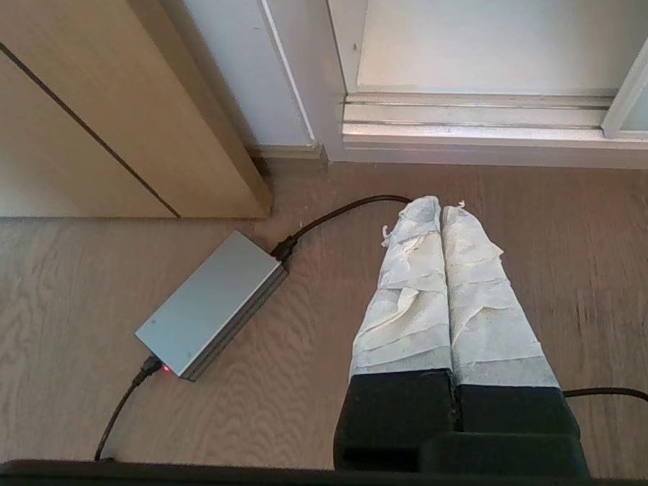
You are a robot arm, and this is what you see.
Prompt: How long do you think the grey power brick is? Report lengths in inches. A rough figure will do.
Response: 8 inches.

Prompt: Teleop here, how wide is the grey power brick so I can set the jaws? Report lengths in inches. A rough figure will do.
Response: 4 inches.

